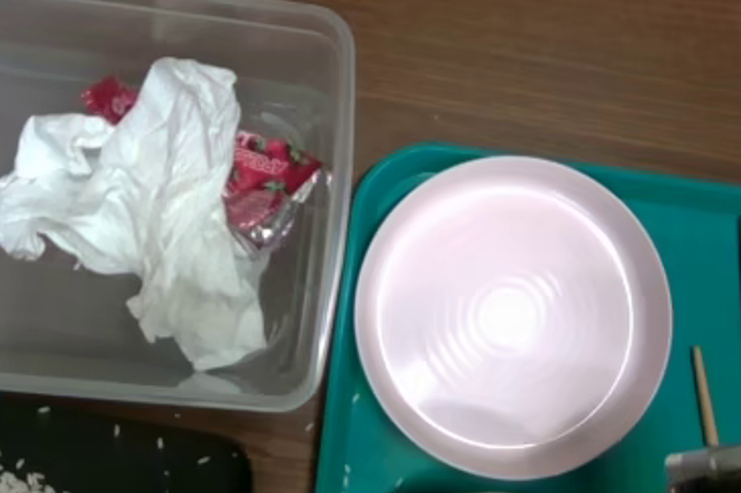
**Question:** If you covered the right half of this photo with your hand, would most of the bowl @ <512, 323> still be visible?
**Answer:** No

**Question:** If the arm reached for the image centre instead of the bowl @ <512, 323>, which way would it need to shift to reach the bowl @ <512, 323>, left or right?
**Answer:** Right

